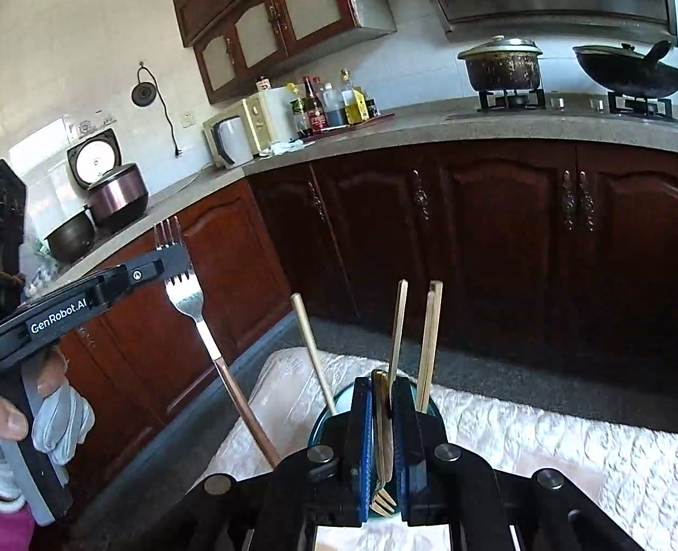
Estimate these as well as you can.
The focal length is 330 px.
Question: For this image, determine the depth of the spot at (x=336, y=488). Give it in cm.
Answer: 6.8

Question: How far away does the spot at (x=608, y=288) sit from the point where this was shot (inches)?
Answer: 25.0

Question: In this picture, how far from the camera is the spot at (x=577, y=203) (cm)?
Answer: 60.6

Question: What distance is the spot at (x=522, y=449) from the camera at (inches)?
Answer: 10.2

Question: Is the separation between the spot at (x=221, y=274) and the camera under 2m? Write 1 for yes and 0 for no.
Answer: 1

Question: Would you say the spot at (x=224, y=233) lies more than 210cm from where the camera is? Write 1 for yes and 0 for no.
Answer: 0

